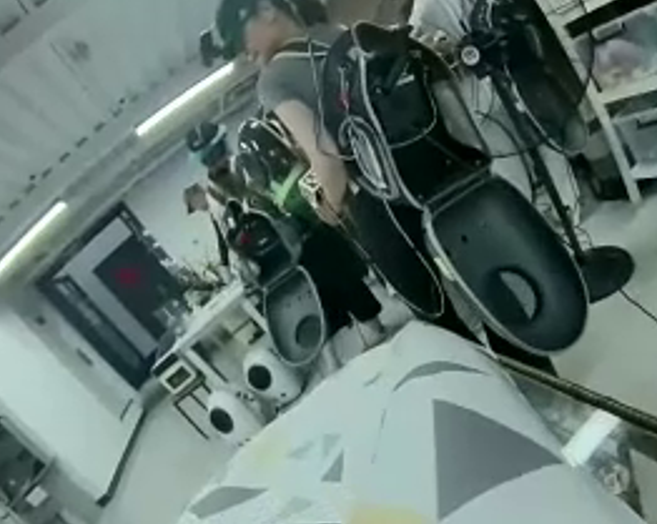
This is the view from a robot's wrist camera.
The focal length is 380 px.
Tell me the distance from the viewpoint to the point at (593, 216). 1.89 m
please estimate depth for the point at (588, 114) 1.76 m
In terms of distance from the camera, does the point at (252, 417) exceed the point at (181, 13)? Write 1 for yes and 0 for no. 0
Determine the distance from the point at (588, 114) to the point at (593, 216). 0.56 m
